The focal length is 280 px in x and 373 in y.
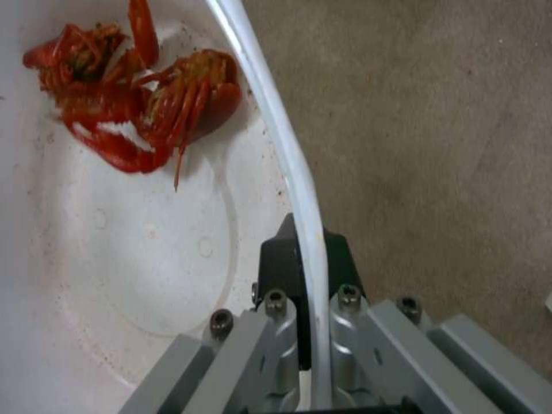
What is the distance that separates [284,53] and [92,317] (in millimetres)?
612

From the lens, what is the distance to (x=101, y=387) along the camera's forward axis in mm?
195

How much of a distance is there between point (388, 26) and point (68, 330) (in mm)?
676

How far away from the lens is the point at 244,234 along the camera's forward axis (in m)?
0.183

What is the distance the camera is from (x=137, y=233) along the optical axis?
198 millimetres

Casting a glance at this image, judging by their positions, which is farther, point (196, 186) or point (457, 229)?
point (457, 229)

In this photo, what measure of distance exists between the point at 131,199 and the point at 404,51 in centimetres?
61.6

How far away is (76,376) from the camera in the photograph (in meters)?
0.193

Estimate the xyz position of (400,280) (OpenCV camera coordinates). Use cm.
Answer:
(30.7, 13.2, 68.3)

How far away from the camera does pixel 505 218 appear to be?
23.29 inches

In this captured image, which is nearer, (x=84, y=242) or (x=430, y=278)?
(x=84, y=242)

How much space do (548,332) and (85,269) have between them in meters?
0.846

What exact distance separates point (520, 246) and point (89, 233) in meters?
0.767

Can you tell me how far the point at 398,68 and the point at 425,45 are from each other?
0.061m

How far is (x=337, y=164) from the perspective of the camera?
0.694m

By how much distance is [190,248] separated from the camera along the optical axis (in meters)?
0.194

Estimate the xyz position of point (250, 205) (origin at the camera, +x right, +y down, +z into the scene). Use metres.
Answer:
(-0.016, -0.001, 0.179)

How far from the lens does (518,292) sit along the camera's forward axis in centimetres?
60.5

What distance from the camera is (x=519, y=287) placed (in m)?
0.603

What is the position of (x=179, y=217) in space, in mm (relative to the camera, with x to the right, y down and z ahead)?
(-66, 4, 192)

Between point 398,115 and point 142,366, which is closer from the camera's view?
point 142,366
